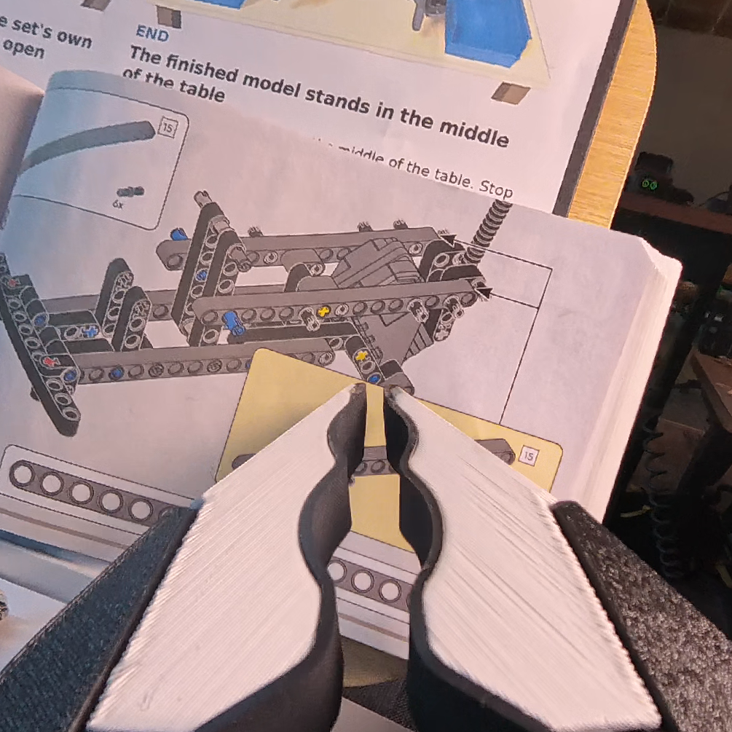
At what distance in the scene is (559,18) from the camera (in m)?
0.180

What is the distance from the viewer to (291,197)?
169mm

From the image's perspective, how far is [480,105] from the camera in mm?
178

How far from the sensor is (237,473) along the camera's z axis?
0.335ft

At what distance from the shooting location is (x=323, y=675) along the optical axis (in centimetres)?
6.6

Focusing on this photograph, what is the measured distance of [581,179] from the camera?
0.172 m

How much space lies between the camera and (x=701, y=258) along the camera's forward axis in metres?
1.334

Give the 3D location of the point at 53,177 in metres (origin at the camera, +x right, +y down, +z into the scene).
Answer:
(-0.086, -0.049, 0.174)

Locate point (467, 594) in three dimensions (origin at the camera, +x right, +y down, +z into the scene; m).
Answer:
(0.014, 0.032, 0.076)

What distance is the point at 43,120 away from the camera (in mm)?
182

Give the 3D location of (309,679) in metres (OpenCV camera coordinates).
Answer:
(-0.007, 0.037, 0.065)

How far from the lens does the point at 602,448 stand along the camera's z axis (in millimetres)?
155
